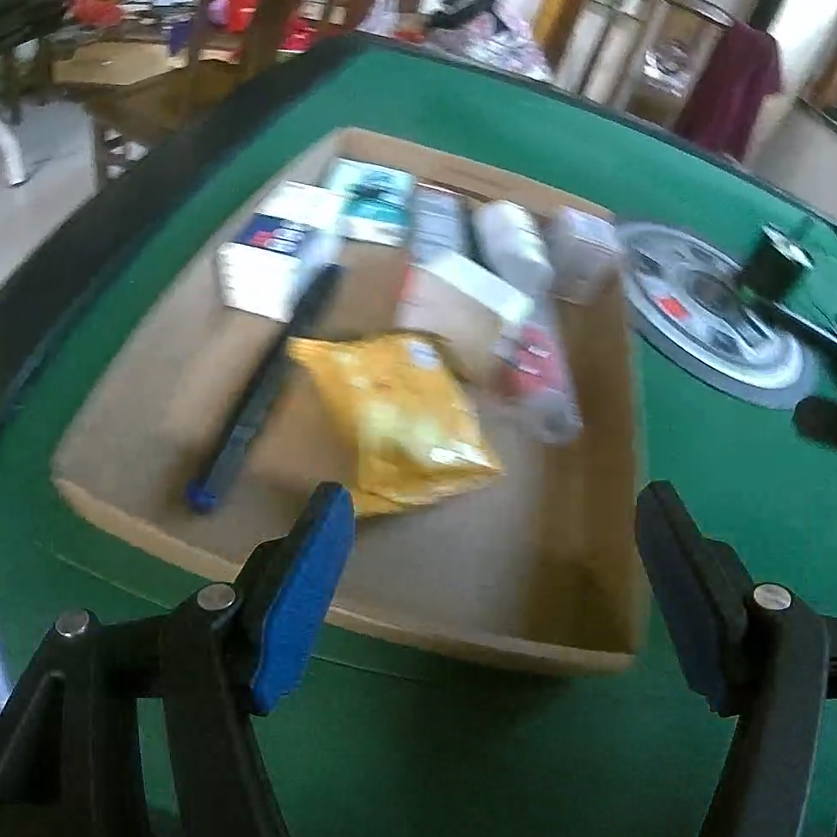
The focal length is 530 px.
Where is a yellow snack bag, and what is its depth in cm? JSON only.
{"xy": [389, 391], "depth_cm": 19.4}
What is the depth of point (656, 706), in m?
0.170
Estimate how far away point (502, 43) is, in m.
1.606
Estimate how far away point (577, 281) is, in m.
0.313
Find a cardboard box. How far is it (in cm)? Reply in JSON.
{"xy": [518, 573], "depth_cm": 19.3}
